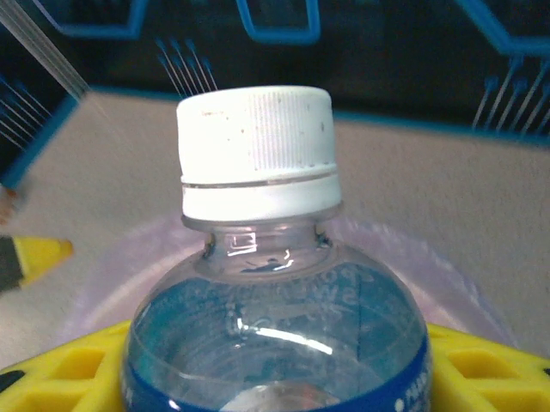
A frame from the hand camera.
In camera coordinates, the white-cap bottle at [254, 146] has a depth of 6.6 cm.
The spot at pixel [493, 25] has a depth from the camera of 42.8 cm.
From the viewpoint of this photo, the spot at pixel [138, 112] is 76.9 cm away.
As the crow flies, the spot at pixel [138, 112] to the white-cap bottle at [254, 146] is 79.8 cm.
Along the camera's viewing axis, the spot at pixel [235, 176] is 6.7 cm out.
